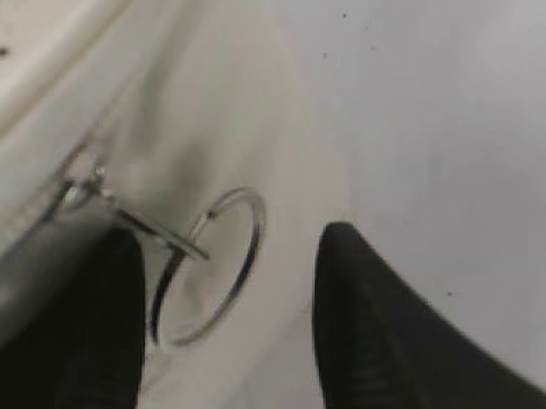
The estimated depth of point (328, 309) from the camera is 10.7 centimetres.
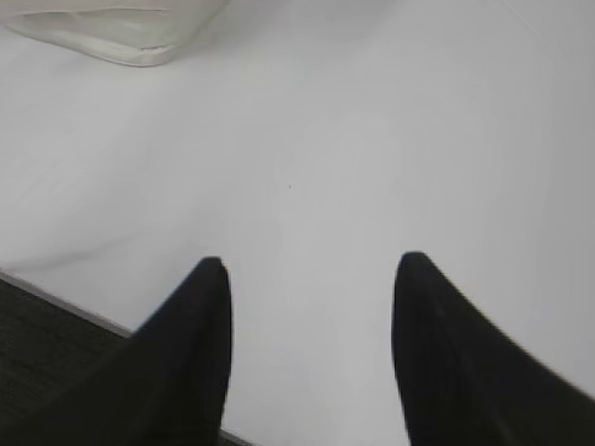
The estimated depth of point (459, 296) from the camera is 9.9 centimetres.
